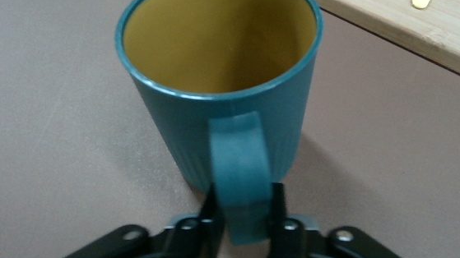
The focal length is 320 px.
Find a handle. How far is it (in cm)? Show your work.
Pixel: (239, 149)
Endpoints: (215, 183), (270, 174)
Size in the image = √((270 - 215)² + (183 - 174)²) = 56 px
True size ≈ 1.8 cm
Distance = focal length · true size / size in the image = 320 · 1.8 / 56 = 10.3 cm
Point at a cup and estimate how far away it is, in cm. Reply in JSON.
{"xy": [216, 43], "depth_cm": 17.4}
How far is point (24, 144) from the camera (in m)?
0.202
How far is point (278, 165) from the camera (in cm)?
16.1
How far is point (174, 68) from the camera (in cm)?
16.6
